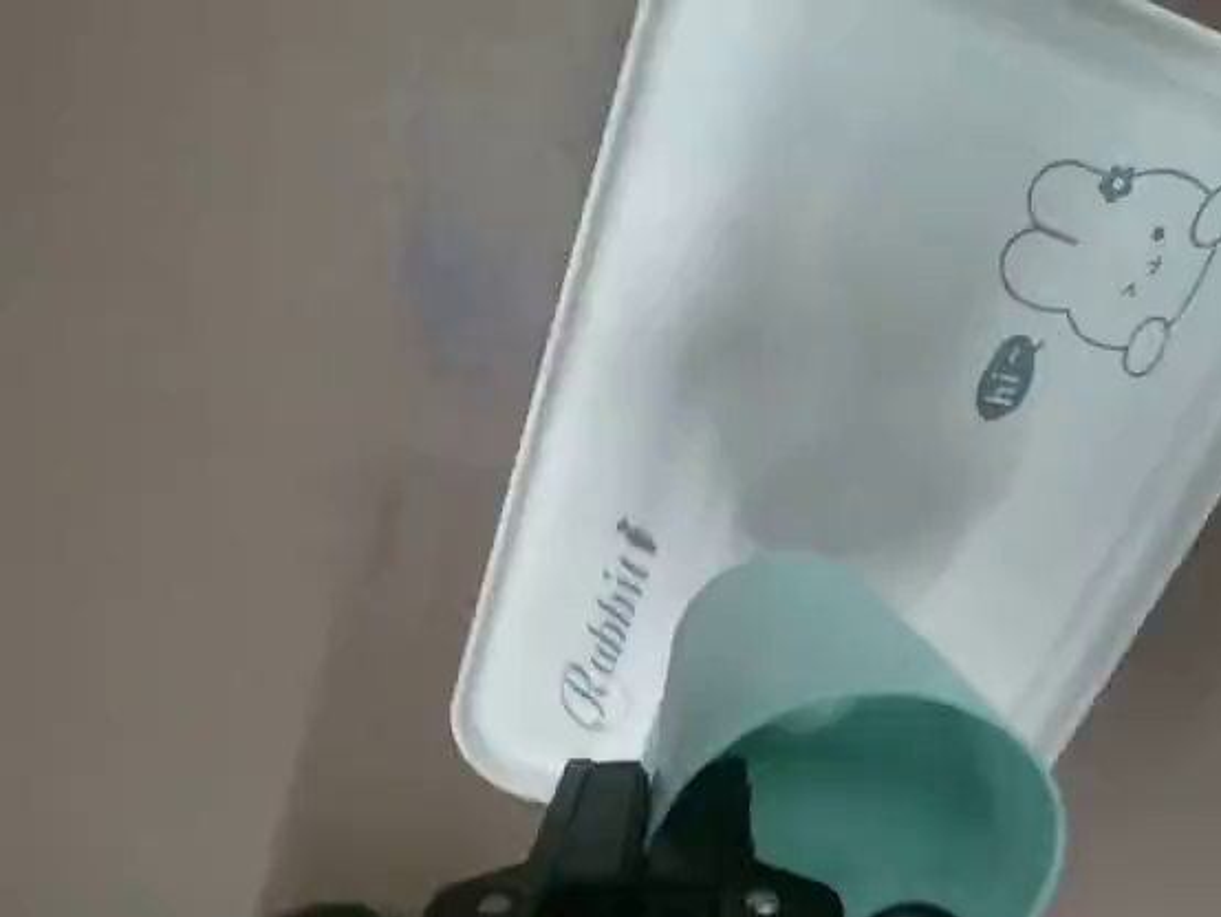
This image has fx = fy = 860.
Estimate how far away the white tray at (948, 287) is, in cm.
28.5
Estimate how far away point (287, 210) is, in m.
0.25
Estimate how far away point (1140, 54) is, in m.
0.23
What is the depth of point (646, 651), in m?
0.31
